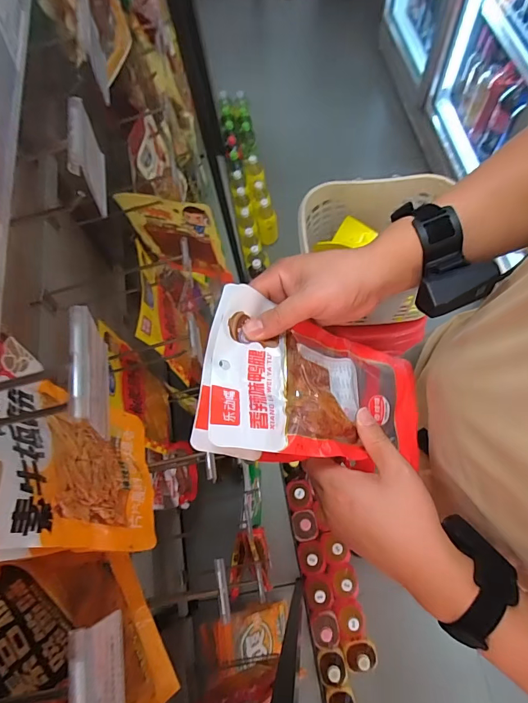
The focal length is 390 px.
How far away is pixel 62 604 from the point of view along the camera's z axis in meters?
0.303

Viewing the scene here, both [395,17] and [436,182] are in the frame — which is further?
[395,17]

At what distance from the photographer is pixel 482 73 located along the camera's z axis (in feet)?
5.206

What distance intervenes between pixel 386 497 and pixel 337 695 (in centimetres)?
96.5

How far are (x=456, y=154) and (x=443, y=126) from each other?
0.143 m

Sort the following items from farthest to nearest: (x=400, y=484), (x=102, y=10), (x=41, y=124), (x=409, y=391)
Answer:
(x=41, y=124) → (x=102, y=10) → (x=409, y=391) → (x=400, y=484)

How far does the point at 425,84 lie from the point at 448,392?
6.213 ft

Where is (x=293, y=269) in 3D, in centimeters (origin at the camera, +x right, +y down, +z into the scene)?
(2.8, -7.0, 35.6)

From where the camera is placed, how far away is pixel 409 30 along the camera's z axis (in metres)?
1.963

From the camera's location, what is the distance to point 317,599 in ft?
3.180

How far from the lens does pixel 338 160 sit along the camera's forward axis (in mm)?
2204

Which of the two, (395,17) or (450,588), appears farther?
(395,17)

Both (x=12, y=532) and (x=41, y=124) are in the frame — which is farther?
(x=41, y=124)

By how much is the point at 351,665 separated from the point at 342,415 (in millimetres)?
958

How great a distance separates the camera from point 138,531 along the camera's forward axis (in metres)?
0.399

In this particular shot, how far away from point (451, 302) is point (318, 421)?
0.157 meters

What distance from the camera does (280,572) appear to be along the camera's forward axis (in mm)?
1074

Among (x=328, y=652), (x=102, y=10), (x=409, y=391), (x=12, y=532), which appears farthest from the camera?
(x=328, y=652)

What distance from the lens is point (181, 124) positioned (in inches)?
37.87

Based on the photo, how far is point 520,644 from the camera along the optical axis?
0.253 m

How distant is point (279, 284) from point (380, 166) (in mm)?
2068

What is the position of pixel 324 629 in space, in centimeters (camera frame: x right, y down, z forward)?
(15.9, 73.0, 93.3)

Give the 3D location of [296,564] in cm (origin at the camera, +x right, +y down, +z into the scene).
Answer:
(9.8, 63.6, 108.4)
